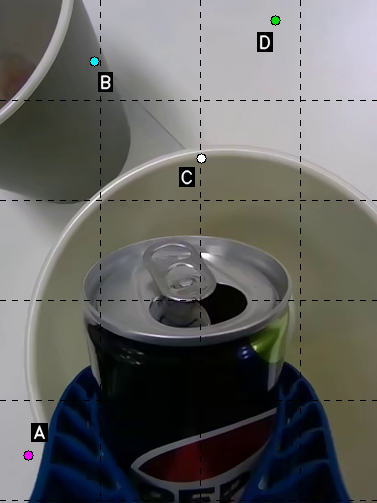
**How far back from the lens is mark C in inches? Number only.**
7.8

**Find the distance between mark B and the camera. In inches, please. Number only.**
10.9

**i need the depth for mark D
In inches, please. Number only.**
16.7

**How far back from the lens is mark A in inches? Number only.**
15.9

